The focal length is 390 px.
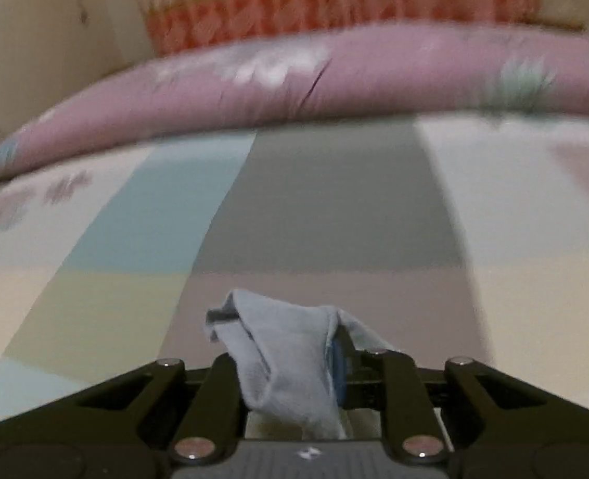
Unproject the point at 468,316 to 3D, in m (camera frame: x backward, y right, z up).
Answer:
(-0.249, 0.122, -0.054)

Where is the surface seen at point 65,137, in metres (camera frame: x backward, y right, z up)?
(-0.642, -0.448, 0.199)

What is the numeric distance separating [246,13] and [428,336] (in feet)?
6.929

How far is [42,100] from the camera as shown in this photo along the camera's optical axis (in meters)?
1.472

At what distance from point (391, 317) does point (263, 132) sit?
1.263 feet

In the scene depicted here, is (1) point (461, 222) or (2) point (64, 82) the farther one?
(2) point (64, 82)

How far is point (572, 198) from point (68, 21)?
7.424 feet

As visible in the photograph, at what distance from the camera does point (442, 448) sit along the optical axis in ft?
0.187

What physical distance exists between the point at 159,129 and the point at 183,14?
1.738m

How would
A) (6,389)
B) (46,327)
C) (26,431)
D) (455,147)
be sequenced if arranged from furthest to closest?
1. (455,147)
2. (46,327)
3. (6,389)
4. (26,431)

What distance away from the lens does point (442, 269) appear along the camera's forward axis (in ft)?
0.949

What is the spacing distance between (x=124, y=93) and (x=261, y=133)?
303mm

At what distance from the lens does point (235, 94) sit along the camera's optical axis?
563 mm

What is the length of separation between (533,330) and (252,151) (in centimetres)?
40.6

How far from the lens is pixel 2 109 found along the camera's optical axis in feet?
4.019

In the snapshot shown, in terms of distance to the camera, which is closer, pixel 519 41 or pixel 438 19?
pixel 519 41

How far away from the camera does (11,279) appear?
1.225ft

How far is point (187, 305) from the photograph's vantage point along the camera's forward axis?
30.2 cm

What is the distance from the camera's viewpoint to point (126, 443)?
0.059 m

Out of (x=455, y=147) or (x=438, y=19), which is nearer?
(x=455, y=147)

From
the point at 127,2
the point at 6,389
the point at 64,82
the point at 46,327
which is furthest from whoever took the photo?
the point at 127,2

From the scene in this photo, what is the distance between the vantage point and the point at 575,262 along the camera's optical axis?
0.265 m

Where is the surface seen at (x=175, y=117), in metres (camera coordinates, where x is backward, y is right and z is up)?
(-0.593, -0.196, 0.199)
